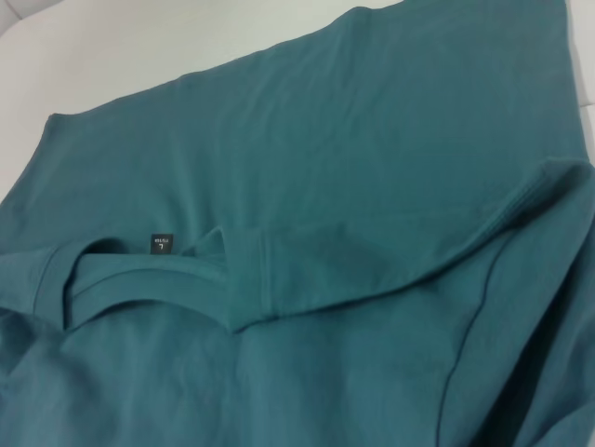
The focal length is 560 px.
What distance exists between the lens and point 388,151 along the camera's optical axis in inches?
14.81

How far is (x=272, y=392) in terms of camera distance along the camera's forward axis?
29.1 centimetres

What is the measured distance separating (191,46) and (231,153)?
0.242m

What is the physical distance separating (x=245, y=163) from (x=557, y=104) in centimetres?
22.1

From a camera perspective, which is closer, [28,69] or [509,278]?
[509,278]

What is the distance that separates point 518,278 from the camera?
27.2 centimetres

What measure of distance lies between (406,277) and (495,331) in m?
0.057

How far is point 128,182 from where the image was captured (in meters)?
0.499

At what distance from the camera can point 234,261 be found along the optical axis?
370 millimetres

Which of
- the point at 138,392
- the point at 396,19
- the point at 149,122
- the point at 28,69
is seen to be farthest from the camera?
the point at 28,69

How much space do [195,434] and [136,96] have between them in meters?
0.423

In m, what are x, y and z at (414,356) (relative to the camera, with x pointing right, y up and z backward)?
(0.053, -0.062, -0.269)

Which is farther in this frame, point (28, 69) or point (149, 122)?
point (28, 69)

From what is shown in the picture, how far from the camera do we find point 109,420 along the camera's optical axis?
0.328 m

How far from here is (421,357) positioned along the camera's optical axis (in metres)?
0.268

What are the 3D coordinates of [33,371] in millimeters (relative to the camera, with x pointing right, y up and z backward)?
(-183, -99, -386)

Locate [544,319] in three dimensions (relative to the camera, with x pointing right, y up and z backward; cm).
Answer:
(10.9, -4.2, -25.6)

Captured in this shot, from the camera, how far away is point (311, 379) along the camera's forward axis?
285 mm

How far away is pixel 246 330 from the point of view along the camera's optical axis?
0.327m

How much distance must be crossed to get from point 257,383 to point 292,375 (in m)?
0.021

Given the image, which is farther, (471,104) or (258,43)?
(258,43)

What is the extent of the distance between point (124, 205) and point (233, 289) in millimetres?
174

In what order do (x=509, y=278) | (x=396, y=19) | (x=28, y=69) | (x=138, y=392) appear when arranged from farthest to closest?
(x=28, y=69) → (x=396, y=19) → (x=138, y=392) → (x=509, y=278)
